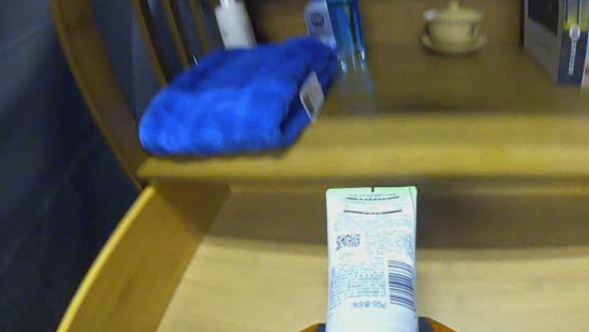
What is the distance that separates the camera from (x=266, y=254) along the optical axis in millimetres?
364

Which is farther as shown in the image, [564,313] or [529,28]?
[529,28]

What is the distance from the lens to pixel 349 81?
0.42 metres

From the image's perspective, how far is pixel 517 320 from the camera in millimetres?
223

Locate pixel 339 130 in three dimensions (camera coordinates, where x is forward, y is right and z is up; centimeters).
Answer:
(31.3, 4.0, 3.7)

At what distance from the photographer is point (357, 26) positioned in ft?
1.42

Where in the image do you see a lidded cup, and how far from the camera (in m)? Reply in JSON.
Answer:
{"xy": [452, 25], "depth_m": 0.385}

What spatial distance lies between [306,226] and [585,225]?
1.004 ft

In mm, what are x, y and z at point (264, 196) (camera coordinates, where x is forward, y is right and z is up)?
(443, -39, -43)

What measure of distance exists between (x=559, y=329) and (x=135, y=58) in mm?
1175

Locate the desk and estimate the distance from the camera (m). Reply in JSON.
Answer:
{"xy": [491, 148], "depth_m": 0.235}

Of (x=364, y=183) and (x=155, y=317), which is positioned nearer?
(x=364, y=183)

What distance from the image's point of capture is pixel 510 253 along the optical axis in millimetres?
277

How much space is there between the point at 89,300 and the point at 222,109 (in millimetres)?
228

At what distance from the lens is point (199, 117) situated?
306 millimetres

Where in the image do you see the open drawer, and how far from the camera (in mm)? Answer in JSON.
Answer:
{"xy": [534, 304], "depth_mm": 228}

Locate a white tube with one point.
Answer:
[372, 285]

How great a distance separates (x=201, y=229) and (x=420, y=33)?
45.5 cm

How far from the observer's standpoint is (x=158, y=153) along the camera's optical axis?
339 mm

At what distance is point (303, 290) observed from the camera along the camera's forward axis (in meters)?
0.32

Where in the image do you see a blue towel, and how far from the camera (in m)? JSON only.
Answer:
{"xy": [235, 100], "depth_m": 0.296}

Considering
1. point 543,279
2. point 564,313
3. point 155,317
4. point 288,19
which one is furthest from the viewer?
point 288,19
